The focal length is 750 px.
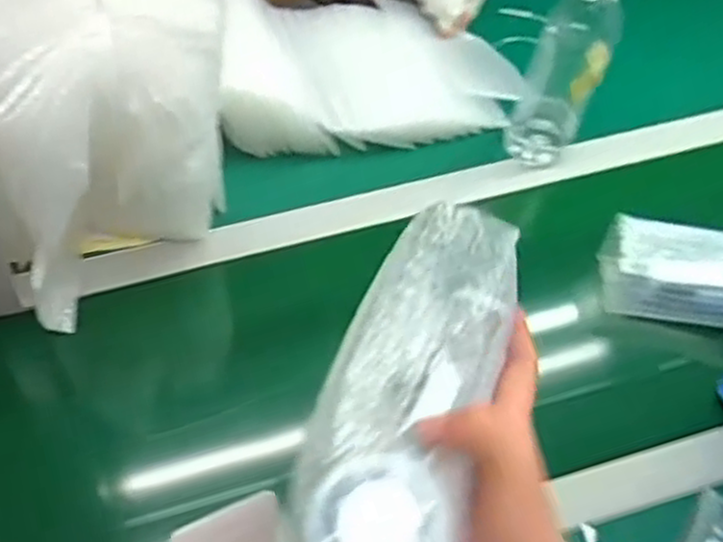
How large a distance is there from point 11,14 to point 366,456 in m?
0.455

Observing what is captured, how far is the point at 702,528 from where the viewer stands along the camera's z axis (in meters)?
0.642

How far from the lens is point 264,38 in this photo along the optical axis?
84.8 centimetres

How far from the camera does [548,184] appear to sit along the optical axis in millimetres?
943

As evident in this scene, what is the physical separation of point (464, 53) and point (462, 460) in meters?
0.723

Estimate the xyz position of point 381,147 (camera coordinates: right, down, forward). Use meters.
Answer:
(0.017, -0.138, 0.869)

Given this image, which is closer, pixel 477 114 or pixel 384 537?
pixel 384 537

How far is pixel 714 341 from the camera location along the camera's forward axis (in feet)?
2.629

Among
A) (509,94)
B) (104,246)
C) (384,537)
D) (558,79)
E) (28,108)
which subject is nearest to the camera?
(384,537)

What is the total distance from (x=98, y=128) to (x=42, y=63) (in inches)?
2.44

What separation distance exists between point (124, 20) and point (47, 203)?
156 millimetres

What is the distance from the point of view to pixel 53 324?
67.6 centimetres

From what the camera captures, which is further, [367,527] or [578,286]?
[578,286]

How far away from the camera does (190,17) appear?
59.5cm

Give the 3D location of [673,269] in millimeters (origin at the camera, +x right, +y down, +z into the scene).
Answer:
(284, 1, 759)

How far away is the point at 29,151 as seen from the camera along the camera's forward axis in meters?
0.522

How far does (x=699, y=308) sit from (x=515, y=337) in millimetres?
461

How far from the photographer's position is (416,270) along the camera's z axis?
36.2 cm

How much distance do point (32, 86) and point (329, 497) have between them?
15.55 inches

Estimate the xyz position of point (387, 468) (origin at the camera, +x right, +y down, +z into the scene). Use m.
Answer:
(0.010, 0.083, 0.315)

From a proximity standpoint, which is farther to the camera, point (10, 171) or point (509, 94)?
point (509, 94)

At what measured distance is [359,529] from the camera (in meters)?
0.303

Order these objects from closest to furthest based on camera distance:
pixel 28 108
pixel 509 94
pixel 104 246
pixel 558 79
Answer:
pixel 28 108
pixel 104 246
pixel 558 79
pixel 509 94
